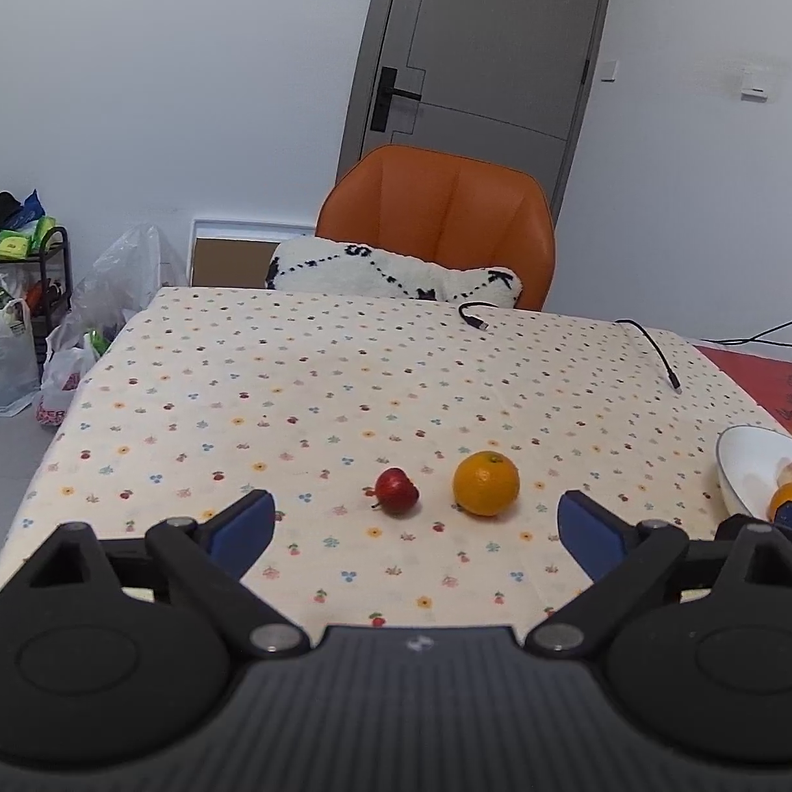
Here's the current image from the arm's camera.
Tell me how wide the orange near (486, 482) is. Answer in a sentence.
Side to side, the width of the orange near (486, 482) is about 39 millimetres.
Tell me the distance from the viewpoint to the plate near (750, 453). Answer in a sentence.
The image puts the plate near (750, 453) at a depth of 358 millimetres.
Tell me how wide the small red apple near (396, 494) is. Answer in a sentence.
Edge to edge, the small red apple near (396, 494) spans 22 millimetres.
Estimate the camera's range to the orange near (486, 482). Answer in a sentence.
The camera depth at the orange near (486, 482) is 266 millimetres.
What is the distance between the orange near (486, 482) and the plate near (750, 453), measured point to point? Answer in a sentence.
The orange near (486, 482) and the plate near (750, 453) are 276 millimetres apart.
